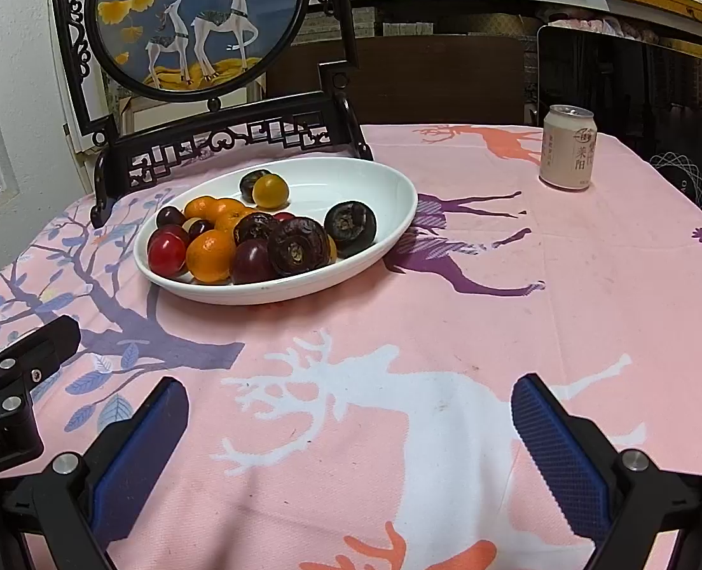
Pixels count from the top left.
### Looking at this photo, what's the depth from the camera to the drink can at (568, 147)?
35.8 centimeters

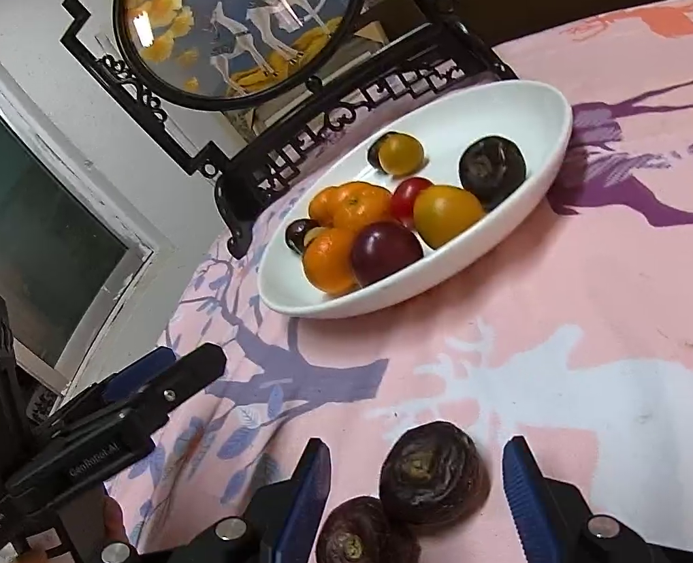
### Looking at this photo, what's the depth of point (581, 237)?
18.4 centimeters

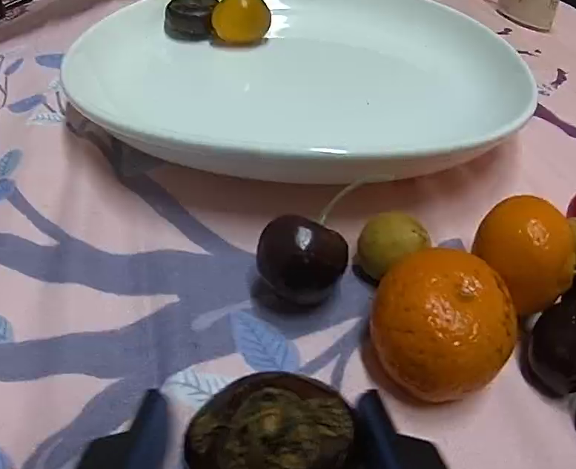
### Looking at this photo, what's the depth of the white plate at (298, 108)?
22.3 centimeters

